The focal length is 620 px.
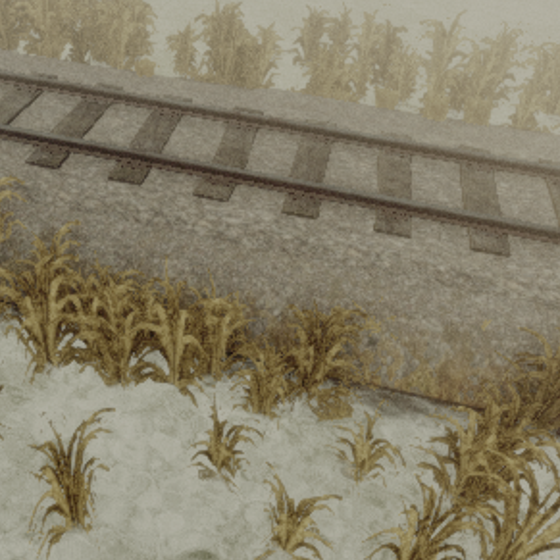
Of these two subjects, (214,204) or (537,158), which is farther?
(537,158)

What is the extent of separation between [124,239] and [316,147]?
11.0 feet

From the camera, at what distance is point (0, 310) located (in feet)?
23.9

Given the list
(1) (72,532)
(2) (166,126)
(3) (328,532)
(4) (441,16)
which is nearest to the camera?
(1) (72,532)

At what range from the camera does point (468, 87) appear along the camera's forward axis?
1158 cm

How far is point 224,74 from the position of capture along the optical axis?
1149 centimetres

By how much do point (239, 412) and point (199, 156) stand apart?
12.2 ft

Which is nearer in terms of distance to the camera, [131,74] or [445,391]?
[445,391]

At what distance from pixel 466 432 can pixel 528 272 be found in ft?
8.60

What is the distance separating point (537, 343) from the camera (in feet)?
24.0

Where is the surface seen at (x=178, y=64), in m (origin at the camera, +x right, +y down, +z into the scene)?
(-2.17, -4.60, 12.36)

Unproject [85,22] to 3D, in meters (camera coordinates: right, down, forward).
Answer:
(-3.93, -5.22, 11.53)

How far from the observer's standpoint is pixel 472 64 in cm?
1120

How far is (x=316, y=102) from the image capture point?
10700 millimetres

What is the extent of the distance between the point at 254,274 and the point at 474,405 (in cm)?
283

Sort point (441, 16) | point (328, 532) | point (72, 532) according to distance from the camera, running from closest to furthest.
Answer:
point (72, 532) < point (328, 532) < point (441, 16)

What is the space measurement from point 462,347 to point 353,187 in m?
2.73

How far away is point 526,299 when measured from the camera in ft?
25.4

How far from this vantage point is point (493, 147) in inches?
392

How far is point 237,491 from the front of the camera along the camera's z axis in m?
6.69

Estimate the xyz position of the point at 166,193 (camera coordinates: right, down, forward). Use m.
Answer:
(-1.55, -1.22, 8.20)

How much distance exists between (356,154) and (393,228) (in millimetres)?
1773

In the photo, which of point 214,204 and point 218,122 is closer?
point 214,204
